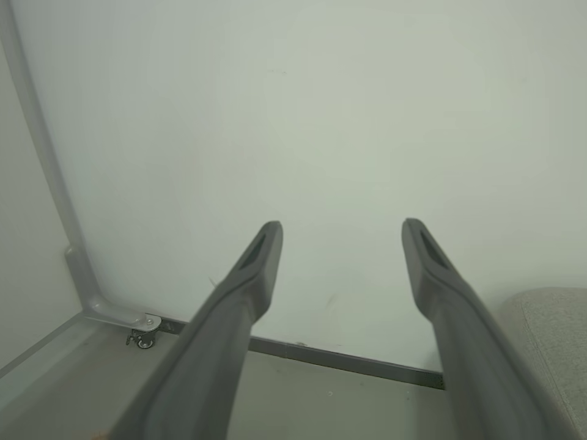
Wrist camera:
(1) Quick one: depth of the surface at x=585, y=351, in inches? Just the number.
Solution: 10.9
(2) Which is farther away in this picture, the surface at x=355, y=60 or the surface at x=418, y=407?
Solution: surface at x=418, y=407
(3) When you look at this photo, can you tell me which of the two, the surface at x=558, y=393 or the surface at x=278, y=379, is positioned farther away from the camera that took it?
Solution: surface at x=278, y=379
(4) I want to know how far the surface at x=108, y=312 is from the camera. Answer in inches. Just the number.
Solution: 29.8
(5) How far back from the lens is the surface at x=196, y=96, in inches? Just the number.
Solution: 20.0
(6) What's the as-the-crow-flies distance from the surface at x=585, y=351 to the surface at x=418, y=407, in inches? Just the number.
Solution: 15.9
